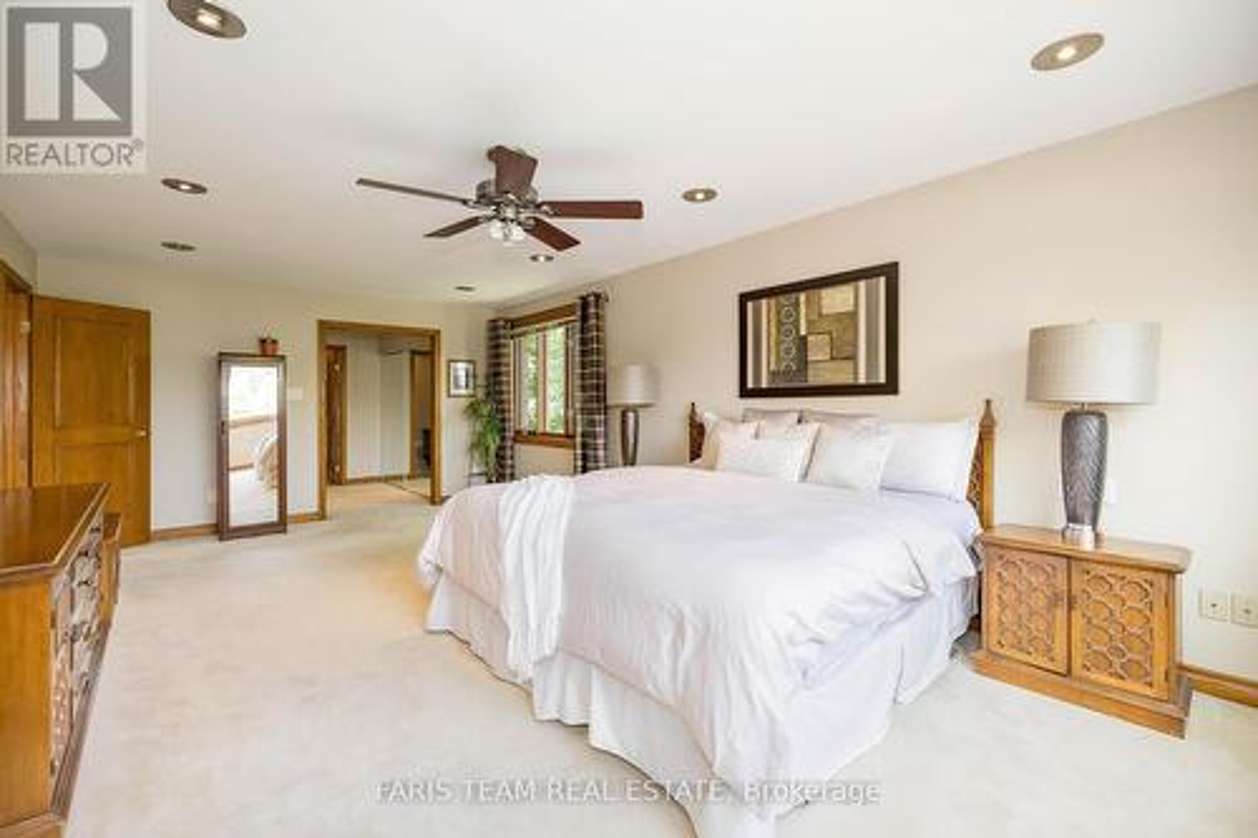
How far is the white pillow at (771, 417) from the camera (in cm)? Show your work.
Endpoints: (741, 414), (800, 417)
Real size ~ 39.8 cm
Size in the image = sqrt((800 - 741)**2 + (417 - 414)**2) = 59 px
Focal length ~ 580 px
Distance from the camera = focal length * real size / size in the image = 580 * 39.8 / 59 = 391.3 cm
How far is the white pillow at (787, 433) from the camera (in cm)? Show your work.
Endpoints: (755, 433), (818, 433)
Real size ~ 37.8 cm
Size in the image = 818 - 755 = 63 px
Distance from the camera = focal length * real size / size in the image = 580 * 37.8 / 63 = 348.0 cm
